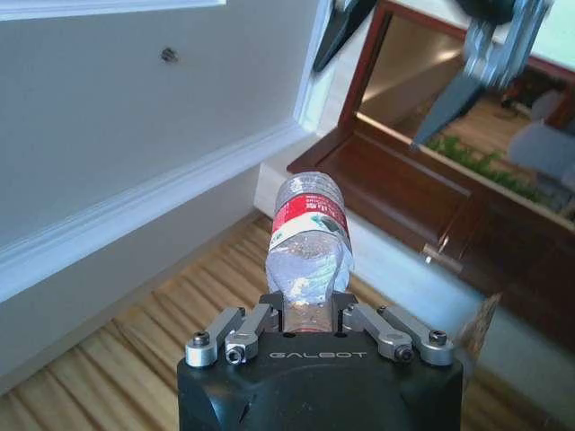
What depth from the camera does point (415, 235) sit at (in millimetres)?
1729

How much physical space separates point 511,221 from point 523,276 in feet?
0.894

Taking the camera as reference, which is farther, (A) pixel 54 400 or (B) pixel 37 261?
(A) pixel 54 400

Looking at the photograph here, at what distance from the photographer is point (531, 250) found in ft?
5.383

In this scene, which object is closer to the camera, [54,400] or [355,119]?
[54,400]

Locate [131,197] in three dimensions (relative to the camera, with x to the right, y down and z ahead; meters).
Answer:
(-0.721, -0.100, 1.609)

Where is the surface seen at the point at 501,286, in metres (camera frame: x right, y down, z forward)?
(0.947, 0.304, 1.569)

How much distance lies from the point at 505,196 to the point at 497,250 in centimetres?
27.5

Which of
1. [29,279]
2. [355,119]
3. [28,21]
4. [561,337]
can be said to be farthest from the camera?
[355,119]

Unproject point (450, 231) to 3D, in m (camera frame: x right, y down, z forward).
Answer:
(0.777, 0.060, 1.704)

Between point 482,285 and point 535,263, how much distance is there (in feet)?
0.921

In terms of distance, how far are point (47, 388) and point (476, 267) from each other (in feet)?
6.730

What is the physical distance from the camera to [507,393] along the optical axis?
1889 mm

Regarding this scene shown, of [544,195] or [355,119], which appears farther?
[355,119]

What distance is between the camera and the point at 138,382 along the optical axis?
1699mm

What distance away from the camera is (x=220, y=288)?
216.3cm

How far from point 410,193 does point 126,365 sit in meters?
1.690

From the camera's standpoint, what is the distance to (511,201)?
5.635ft

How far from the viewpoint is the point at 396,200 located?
5.946ft

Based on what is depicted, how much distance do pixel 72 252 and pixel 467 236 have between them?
1.728m

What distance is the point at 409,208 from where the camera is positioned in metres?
1.796

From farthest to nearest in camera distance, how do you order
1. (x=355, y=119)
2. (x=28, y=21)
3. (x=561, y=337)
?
(x=355, y=119) > (x=561, y=337) > (x=28, y=21)

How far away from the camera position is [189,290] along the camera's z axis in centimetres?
211.2
